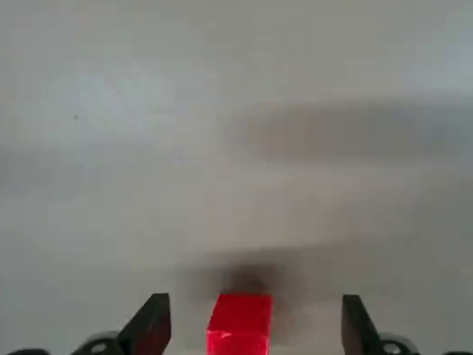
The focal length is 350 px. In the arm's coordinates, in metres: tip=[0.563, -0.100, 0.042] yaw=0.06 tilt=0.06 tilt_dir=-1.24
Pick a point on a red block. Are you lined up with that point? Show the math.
Red block: pixel (240, 342)
Going straight down, the gripper lands at: (261, 271)
Gap right in the picture ≈ -0.008 m
Gap up in the picture ≈ -0.020 m
Picture right, in the arm's axes = (cos(yaw), sin(yaw)) = (cos(0.06), sin(0.06)) = (0.998, 0.060)
Picture up, in the arm's axes = (-sin(yaw), cos(yaw)) = (-0.060, 0.998)
Move = gap right · picture right + gap up · picture up = -0.008 · (0.998, 0.060) + (-0.020) · (-0.060, 0.998) = (-0.007, -0.020) m
New position = tip + move = (0.563, -0.100) + (-0.007, -0.020) = (0.556, -0.120) m
Distance to move = √((-0.007)² + (-0.020)²) = 0.021 m
Lined up (within 0.02 m)? 0.021 ≥ 0.02, so no
